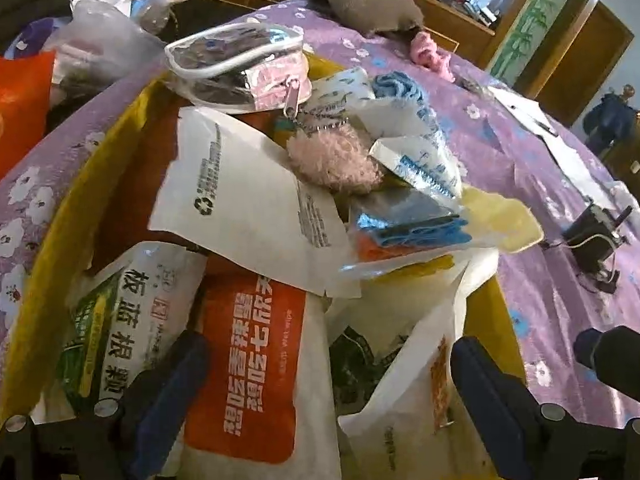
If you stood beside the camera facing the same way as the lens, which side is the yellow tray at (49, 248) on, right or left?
Left.
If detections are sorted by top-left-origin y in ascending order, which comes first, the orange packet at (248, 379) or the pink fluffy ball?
The pink fluffy ball.
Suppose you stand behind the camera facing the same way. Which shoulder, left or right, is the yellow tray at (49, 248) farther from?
Right.
